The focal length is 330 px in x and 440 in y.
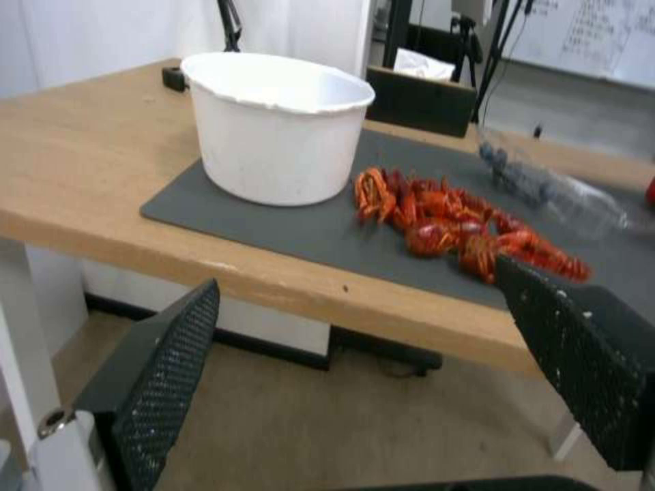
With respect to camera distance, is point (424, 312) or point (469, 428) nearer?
point (424, 312)

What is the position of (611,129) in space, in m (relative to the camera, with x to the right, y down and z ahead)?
(2.261, -0.719, 2.580)

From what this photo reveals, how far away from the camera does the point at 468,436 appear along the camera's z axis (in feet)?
3.984

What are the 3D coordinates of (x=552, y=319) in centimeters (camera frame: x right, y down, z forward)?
(6.3, 1.4, 9.1)

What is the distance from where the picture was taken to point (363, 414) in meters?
1.230

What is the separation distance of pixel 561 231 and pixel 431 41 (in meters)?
2.412

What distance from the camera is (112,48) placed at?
0.882 metres

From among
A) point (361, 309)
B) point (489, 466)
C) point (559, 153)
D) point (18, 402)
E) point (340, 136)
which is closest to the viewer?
point (361, 309)

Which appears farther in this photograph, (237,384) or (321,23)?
(237,384)

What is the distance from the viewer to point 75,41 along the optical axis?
890mm

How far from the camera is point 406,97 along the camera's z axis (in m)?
0.683

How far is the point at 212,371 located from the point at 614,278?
1220 mm

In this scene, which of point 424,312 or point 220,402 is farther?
point 220,402

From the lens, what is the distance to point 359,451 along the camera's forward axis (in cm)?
113.8

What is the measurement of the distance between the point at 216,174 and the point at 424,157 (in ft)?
1.180

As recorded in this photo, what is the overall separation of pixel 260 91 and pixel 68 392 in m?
1.138

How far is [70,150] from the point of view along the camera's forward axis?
1.352ft

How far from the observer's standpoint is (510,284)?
0.113 m

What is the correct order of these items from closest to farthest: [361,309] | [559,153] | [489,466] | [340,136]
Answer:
[361,309] < [340,136] < [559,153] < [489,466]

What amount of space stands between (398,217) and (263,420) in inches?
38.22

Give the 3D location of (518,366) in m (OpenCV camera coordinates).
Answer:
(0.163, 0.073, 0.277)

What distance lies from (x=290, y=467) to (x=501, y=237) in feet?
3.109

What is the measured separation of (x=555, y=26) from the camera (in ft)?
7.015
